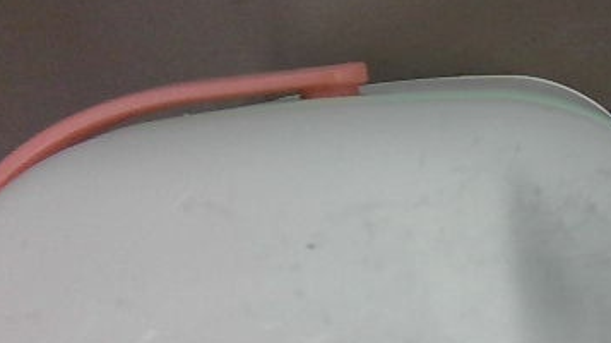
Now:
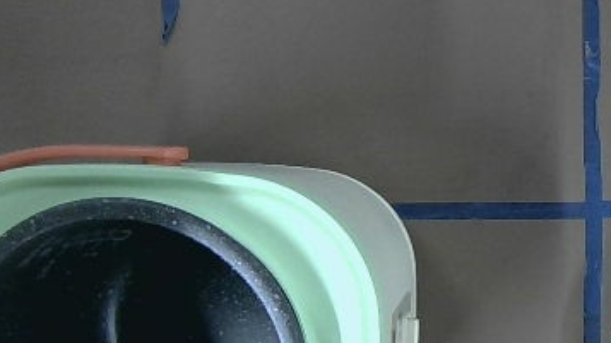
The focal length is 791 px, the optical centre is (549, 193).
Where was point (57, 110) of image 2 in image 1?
[116, 39]
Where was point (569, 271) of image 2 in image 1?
out of view
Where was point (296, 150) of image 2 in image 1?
[454, 54]
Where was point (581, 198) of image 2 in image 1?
out of view
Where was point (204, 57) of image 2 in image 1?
out of view
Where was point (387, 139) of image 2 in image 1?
[578, 24]
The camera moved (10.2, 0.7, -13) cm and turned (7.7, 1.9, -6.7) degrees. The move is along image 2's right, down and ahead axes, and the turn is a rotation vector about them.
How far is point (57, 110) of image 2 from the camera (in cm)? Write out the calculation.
Same point in image 1: (116, 39)
Lens distortion: small
Without the rotation = (116, 39) rotated by (-7.7, -1.9, 6.7) degrees = (106, 95)
Parallax in x = 106 - 57 = 49 px
Pixels from centre = 106 - 549 = -443 px
Depth = (focal length × move right - pixels from centre × move ahead) / parallax = (791 × 10.2 - (-443) × (-13)) / 49 = (8068.2 - 5759) / 49 = 2309.2 / 49 = 47.1 cm
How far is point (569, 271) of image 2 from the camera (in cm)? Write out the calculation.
Same point in image 1: out of view, so can't triangulate
Estimated depth ≈ 47.4 cm
